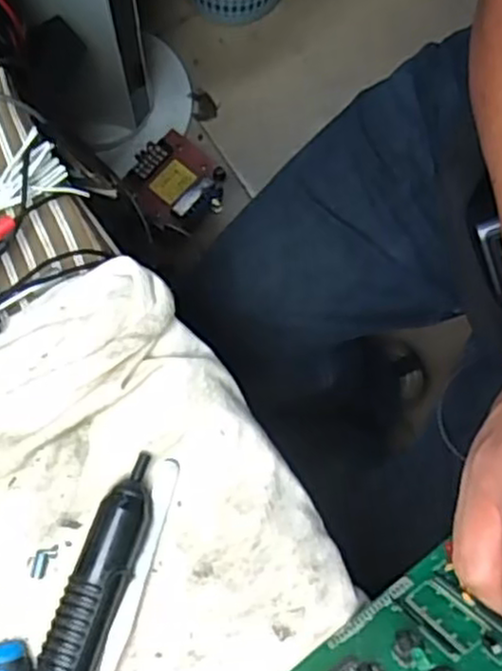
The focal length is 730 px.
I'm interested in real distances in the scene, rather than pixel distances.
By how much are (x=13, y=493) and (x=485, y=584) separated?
0.739ft

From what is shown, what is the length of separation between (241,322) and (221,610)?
0.805 ft

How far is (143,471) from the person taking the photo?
14.80 inches

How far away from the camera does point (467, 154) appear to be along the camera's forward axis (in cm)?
47.5

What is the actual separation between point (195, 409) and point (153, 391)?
24 mm

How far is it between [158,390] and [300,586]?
12.2 centimetres

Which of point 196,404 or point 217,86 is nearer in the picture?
point 196,404

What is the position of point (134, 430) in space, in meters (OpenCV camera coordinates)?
(-0.060, 0.047, 0.376)

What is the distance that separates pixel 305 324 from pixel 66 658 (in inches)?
12.24

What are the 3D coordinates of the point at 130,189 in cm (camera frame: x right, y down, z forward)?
(-16.9, -20.4, 100.0)

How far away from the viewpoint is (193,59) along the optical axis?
1.15 meters

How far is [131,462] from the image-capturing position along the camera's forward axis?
0.38 metres

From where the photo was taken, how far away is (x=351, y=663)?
346mm

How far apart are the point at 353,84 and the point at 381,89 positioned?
661 millimetres

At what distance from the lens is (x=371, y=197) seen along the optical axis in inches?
21.51

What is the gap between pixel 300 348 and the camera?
0.59 m

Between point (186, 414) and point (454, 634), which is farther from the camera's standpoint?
point (186, 414)

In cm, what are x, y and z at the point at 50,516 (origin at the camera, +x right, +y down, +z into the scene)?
(-10.0, 8.9, 36.7)

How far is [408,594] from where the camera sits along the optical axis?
0.37m

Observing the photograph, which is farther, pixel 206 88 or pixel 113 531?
pixel 206 88

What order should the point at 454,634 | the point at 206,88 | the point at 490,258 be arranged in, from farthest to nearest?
the point at 206,88 > the point at 490,258 > the point at 454,634

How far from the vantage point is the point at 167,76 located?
3.662 ft

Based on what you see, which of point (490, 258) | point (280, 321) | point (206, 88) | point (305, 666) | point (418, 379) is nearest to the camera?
point (305, 666)
